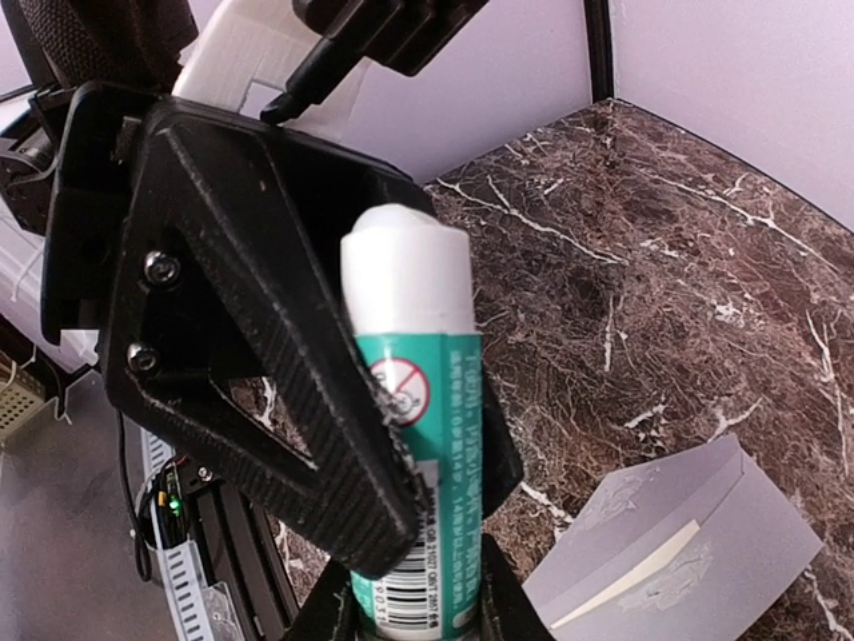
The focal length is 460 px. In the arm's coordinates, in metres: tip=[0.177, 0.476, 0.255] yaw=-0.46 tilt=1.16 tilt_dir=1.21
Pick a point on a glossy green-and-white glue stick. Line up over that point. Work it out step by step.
Glossy green-and-white glue stick: at (427, 401)
Where the gripper would land: (416, 553)
Gap right in the image: about 0.012 m
Gap up in the image: about 0.014 m
Image right, in the arm's axes = (cos(yaw), sin(yaw)) = (cos(-0.46), sin(-0.46)) = (0.896, -0.444)
Image up, in the arm's axes = (-sin(yaw), cos(yaw)) = (0.444, 0.896)
Move = gap right * image right + gap up * image up = 0.012 * (0.896, -0.444) + 0.014 * (0.444, 0.896) = (0.017, 0.007) m
Target = tip + move = (0.177, 0.476) + (0.017, 0.007) = (0.194, 0.483) m
Distance to move = sqrt(0.017^2 + 0.007^2) = 0.018 m
Lined up to begin with (within 0.02 m)? 0.018 < 0.02, so yes
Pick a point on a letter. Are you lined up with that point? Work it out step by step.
Letter: at (627, 580)
Where the gripper would land: (416, 553)
Gap right in the image: about 0.095 m
Gap up in the image: about 0.010 m (as if seen from straight overhead; perspective puts the point's pixel below the landing spot)
Image right, in the arm's axes = (cos(yaw), sin(yaw)) = (cos(-0.46), sin(-0.46)) = (0.896, -0.444)
Image up, in the arm's axes = (-sin(yaw), cos(yaw)) = (0.444, 0.896)
Move = gap right * image right + gap up * image up = 0.095 * (0.896, -0.444) + 0.010 * (0.444, 0.896) = (0.090, -0.033) m
Target = tip + move = (0.177, 0.476) + (0.090, -0.033) = (0.267, 0.443) m
Distance to move = sqrt(0.090^2 + (-0.033)^2) = 0.096 m
Lined up (within 0.02 m)? 0.096 >= 0.02, so no
